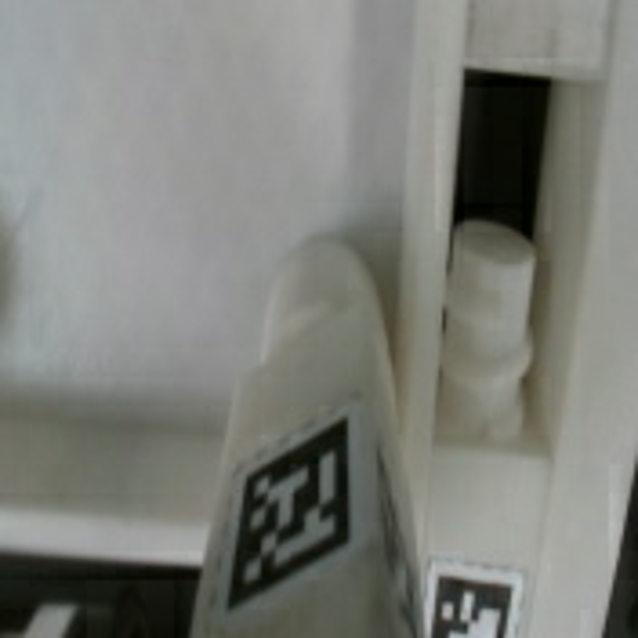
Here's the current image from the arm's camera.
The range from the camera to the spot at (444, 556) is 14.1 centimeters.
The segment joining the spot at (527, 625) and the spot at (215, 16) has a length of 11.6 centimeters.
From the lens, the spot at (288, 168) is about 14.6 centimeters away.
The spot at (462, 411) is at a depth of 13.9 centimeters.
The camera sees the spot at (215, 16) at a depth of 13.8 centimeters.
